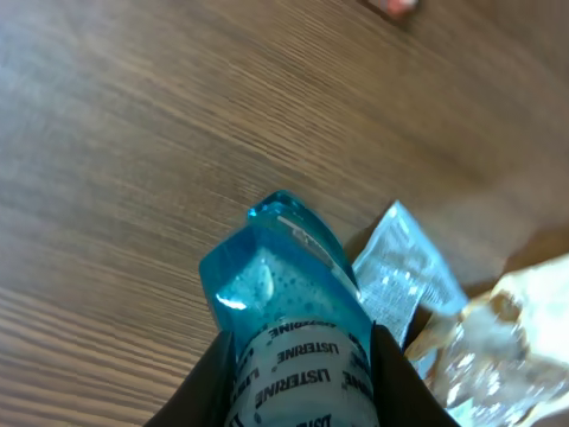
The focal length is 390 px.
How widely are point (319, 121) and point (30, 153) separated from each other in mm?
157

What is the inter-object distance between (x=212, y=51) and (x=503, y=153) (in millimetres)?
212

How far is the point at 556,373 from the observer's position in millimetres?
267

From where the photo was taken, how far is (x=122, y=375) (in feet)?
0.741

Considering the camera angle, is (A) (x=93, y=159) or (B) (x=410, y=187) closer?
(A) (x=93, y=159)

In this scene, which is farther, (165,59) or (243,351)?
(165,59)

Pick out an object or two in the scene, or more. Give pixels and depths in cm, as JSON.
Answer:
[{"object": "silver packet", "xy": [401, 279], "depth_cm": 23.1}, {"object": "blue bottle", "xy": [280, 295], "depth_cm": 10.0}]

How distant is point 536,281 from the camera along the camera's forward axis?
27.2 cm

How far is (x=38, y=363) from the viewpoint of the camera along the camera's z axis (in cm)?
21.5

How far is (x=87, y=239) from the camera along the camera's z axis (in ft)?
0.698

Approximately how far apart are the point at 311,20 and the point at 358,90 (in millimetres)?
50

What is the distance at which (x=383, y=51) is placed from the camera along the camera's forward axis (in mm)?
239

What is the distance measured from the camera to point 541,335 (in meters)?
0.266

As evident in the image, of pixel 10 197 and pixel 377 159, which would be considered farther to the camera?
pixel 377 159

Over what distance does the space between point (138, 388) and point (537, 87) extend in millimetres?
338

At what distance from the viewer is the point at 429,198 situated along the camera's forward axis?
0.260m

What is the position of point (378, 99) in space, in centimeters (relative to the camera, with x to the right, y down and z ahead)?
(6.1, -7.3, 24.3)

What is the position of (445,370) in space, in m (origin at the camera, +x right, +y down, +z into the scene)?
(0.104, 0.102, 0.241)
